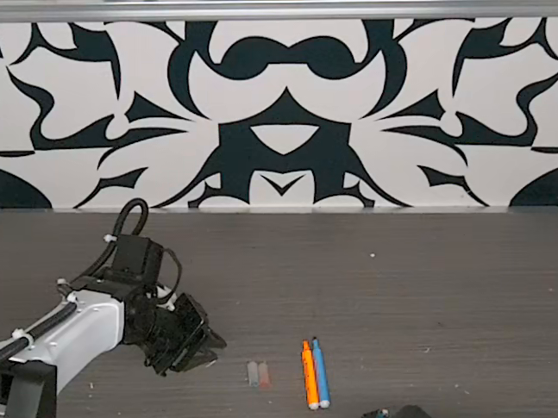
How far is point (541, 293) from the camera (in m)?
1.14
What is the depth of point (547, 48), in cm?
102.8
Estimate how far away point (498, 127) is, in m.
1.15
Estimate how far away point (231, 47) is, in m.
1.02
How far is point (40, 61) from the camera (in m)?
1.03
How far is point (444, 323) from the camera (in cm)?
107.0
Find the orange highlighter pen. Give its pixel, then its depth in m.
(311, 377), 0.992 m
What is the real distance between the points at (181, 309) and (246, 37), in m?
0.45
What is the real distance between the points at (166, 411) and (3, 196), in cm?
57.3
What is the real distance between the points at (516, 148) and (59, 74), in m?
0.80
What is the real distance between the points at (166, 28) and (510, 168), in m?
0.67
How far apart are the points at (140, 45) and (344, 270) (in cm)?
53.6
